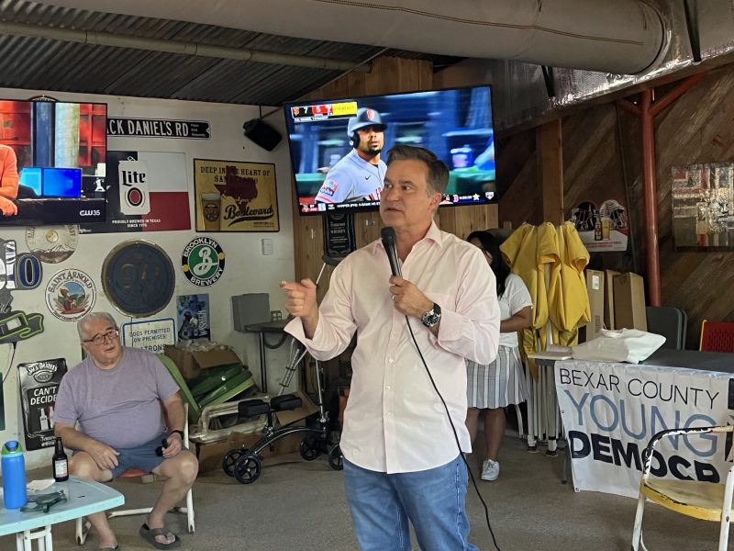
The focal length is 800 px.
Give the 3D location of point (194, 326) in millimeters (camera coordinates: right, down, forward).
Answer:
(-1475, 434, 6793)

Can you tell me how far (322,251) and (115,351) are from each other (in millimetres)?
2987

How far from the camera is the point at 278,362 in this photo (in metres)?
7.28

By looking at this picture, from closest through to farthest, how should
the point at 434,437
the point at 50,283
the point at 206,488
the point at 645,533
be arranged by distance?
the point at 434,437 → the point at 645,533 → the point at 206,488 → the point at 50,283

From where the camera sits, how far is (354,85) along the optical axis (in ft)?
21.6

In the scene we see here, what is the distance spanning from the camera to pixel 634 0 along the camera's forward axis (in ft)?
15.5

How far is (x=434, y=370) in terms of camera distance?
2.22m

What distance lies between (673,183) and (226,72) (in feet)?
11.5

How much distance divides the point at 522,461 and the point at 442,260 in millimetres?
3363

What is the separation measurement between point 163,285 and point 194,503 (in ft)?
7.63

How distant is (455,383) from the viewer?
7.42 feet

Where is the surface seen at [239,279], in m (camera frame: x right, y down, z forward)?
(-1.13, 0.04, 7.08)

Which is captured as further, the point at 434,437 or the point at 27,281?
the point at 27,281

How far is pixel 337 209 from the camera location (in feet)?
20.0

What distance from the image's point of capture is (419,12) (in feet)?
12.6

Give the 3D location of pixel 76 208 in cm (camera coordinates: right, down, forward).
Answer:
(-214, -50, 588)

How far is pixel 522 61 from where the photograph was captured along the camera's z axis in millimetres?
4574

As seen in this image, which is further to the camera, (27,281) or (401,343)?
(27,281)

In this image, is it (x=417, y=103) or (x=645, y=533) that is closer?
(x=645, y=533)

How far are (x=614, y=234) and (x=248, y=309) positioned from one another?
10.3ft

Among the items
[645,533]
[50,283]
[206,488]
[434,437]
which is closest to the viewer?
[434,437]

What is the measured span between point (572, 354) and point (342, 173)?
92.8 inches

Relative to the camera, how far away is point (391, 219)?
2297 millimetres
